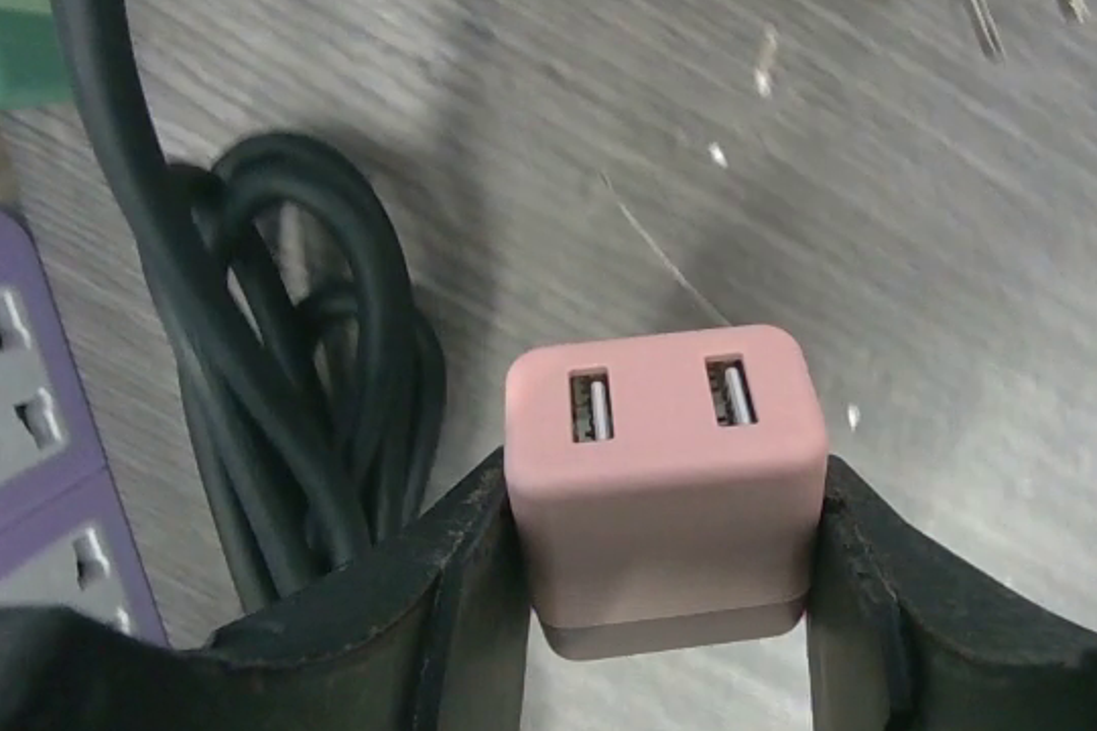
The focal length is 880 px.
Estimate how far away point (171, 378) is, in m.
0.176
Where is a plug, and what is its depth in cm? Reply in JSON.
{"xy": [663, 425], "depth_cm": 11.0}
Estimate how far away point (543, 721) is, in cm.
19.7
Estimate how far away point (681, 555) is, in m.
0.112
